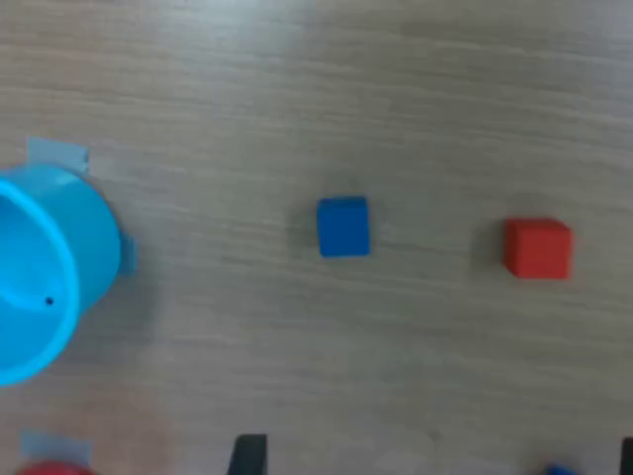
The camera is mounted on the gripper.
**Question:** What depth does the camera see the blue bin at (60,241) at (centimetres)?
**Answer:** Approximately 25.7 centimetres.

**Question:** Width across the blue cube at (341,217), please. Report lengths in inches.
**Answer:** 1.0 inches wide.

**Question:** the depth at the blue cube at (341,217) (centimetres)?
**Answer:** Roughly 29.8 centimetres.

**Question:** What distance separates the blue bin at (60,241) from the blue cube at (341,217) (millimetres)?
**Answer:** 128 millimetres or so.

